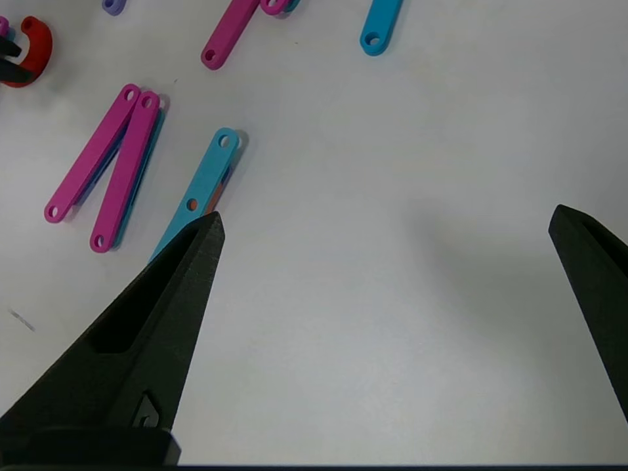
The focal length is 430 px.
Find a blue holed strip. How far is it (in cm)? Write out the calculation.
Location: (159, 119)
Opposite edges: (113, 249), (163, 111)
Size in the image = √((163 − 113)² + (249 − 111)²) = 147 px
Physical size ≈ 11.4 cm
Distance from the camera = focal length × physical size / size in the image = 430 × 11.4 / 147 = 33.3 cm
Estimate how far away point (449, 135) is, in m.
0.264
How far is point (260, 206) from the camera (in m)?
0.295
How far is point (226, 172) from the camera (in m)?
0.308
